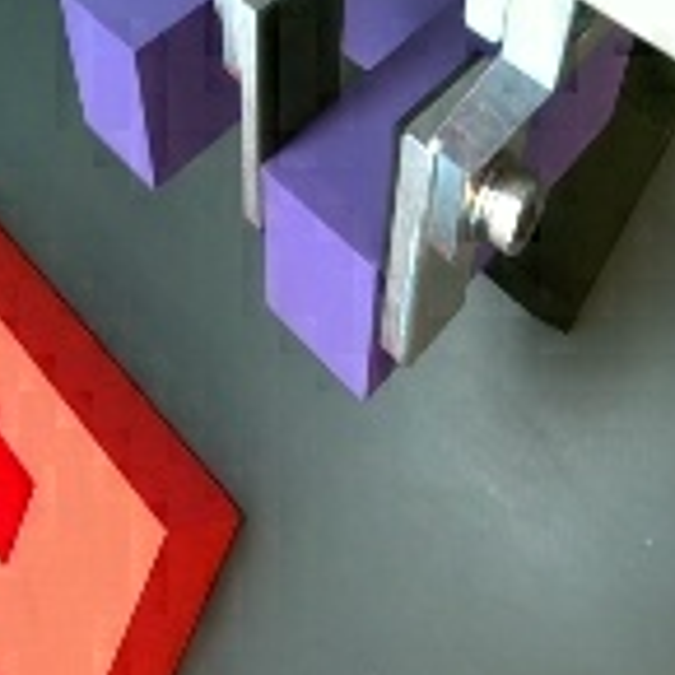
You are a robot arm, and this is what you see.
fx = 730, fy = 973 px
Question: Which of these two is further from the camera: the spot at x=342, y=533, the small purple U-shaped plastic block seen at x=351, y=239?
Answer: The spot at x=342, y=533

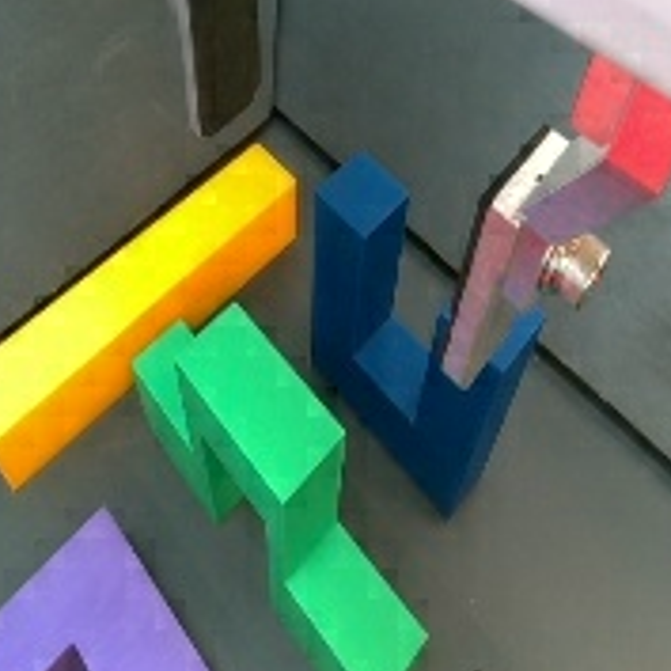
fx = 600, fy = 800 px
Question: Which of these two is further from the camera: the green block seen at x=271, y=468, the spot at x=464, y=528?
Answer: The spot at x=464, y=528

